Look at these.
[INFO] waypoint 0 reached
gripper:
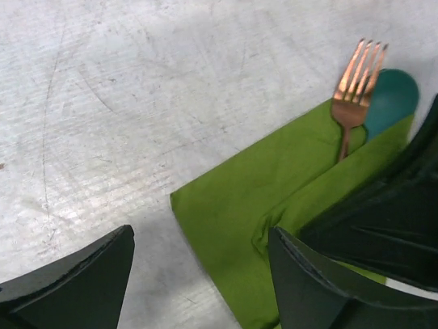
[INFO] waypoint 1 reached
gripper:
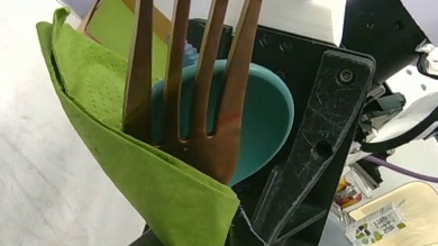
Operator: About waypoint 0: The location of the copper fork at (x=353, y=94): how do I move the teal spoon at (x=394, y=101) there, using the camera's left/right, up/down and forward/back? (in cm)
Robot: left by 3.0 cm, up by 0.5 cm, forward by 0.2 cm
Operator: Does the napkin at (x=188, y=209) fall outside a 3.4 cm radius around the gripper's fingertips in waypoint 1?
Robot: yep
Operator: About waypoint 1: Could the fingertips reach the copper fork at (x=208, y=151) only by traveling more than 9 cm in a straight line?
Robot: nope
